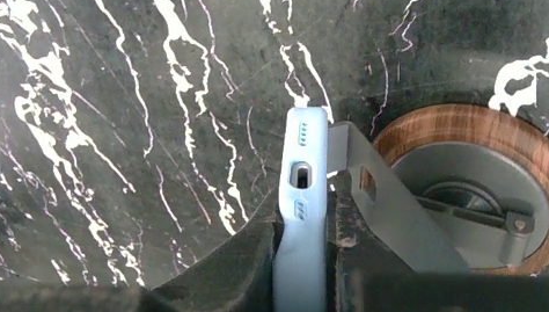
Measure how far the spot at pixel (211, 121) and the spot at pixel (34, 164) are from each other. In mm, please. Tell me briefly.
The distance from the spot at pixel (211, 121) to the spot at pixel (34, 164) is 174 millimeters.

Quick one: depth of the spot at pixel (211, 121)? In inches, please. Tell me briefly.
From the viewpoint of this photo, the spot at pixel (211, 121) is 10.3 inches away.

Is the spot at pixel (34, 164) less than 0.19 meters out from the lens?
No.

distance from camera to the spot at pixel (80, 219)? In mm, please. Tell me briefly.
The camera is separated from the spot at pixel (80, 219) by 389 millimeters.

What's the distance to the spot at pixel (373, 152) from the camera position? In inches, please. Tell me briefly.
The distance between the lens and the spot at pixel (373, 152) is 7.7 inches.

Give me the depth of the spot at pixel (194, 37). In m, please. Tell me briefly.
The estimated depth of the spot at pixel (194, 37) from the camera is 0.233 meters.

